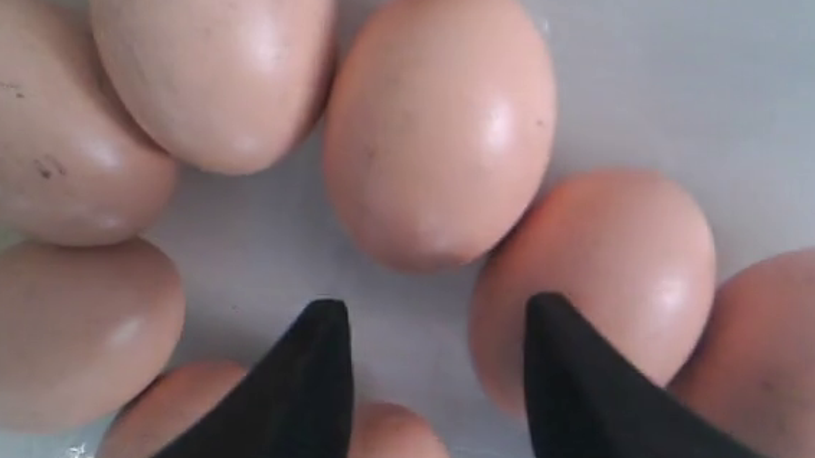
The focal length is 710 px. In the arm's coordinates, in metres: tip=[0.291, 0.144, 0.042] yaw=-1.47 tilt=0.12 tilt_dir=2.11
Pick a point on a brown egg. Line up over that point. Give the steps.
Brown egg: at (64, 169)
Spot straight below the gripper: (457, 201)
Gap right in the picture: about -0.070 m
Gap up in the picture: about 0.021 m
Picture right, in the arm's axes = (cos(yaw), sin(yaw)) = (cos(-1.47), sin(-1.47)) = (0.101, -0.995)
Picture up, in the arm's axes = (-sin(yaw), cos(yaw)) = (0.995, 0.101)
Move = gap right * picture right + gap up * picture up = -0.070 * (0.101, -0.995) + 0.021 * (0.995, 0.101) = (0.014, 0.072) m
New position = tip + move = (0.291, 0.144) + (0.014, 0.072) = (0.305, 0.216) m
Distance to move = sqrt(0.014^2 + 0.072^2) = 0.073 m
Lined up to begin with (within 0.02 m)? 0.073 >= 0.02, so no
